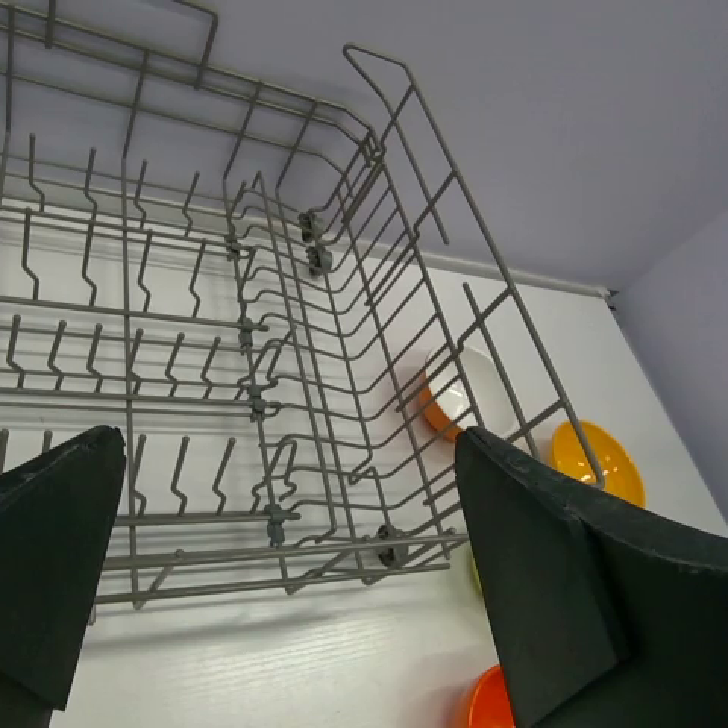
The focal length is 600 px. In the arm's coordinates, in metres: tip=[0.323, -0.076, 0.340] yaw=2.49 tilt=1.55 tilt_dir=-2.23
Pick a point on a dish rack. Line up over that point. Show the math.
Dish rack: at (28, 296)
Spot straight below the gripper: (103, 680)
Offset right in the image: about -0.122 m
Offset up in the image: about 0.274 m
Image right, in the arm's axes = (cos(yaw), sin(yaw)) = (cos(2.49), sin(2.49)) = (-0.795, 0.606)
Image up, in the arm's axes = (-sin(yaw), cos(yaw)) = (-0.606, -0.795)
Move = offset right * image right + offset up * image up = -0.122 * (-0.795, 0.606) + 0.274 * (-0.606, -0.795) = (-0.069, -0.292) m
New position = tip + move = (0.323, -0.076) + (-0.069, -0.292) = (0.254, -0.368) m
Distance to move = sqrt((-0.069)^2 + (-0.292)^2) = 0.300 m
Lined up before moving (within 0.02 m)? 0.300 >= 0.02, so no
